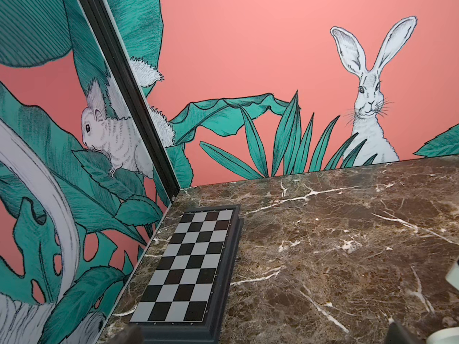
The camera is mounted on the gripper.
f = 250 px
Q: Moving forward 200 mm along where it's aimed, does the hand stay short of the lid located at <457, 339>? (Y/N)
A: N
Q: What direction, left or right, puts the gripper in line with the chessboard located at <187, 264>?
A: left
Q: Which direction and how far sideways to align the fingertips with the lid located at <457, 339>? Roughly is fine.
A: 203 mm right
